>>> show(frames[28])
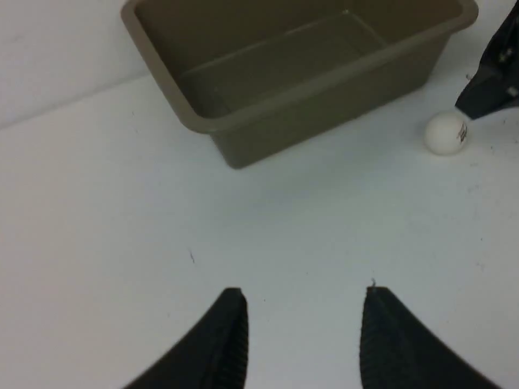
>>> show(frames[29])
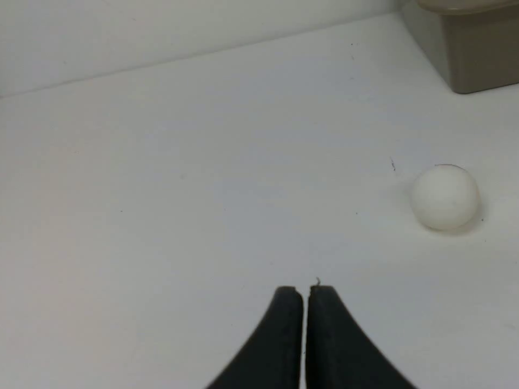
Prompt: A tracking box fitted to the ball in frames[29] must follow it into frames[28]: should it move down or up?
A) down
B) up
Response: B

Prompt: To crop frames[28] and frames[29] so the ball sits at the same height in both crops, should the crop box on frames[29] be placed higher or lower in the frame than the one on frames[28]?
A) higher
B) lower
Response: B

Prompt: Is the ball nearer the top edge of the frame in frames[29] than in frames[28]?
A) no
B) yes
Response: A

